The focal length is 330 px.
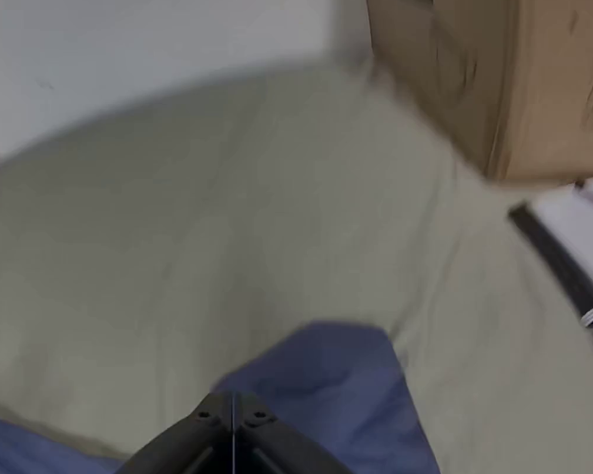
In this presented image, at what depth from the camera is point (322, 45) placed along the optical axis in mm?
799

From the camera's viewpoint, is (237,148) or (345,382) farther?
(237,148)

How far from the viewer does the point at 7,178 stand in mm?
665

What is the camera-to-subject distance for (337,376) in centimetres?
25.1

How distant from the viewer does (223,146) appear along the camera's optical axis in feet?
1.682

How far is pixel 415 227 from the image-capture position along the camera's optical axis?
0.353m

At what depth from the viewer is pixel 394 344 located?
10.67 inches

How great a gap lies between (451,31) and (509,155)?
7.08 inches

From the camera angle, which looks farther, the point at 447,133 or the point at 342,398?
the point at 447,133

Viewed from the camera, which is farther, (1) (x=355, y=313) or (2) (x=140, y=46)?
(2) (x=140, y=46)

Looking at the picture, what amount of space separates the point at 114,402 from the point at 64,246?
280 millimetres

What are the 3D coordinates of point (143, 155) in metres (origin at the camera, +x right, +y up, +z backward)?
(-0.270, 0.152, -0.547)

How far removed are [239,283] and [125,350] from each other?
137 mm

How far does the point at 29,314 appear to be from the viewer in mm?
336

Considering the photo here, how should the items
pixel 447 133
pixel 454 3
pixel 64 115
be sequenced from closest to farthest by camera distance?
pixel 454 3
pixel 447 133
pixel 64 115

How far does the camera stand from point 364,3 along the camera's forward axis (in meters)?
0.721

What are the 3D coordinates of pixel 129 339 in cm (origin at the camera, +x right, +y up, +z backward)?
(-16.8, -10.5, -30.0)

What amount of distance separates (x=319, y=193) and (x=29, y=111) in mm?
984

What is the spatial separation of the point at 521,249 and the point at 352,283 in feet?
0.634

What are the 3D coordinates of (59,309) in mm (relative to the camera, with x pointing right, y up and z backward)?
(-292, -90, -337)

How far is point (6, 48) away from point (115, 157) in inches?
23.98

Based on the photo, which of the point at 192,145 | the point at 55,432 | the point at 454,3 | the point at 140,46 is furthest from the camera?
the point at 140,46

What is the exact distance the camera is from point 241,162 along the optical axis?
0.475 meters
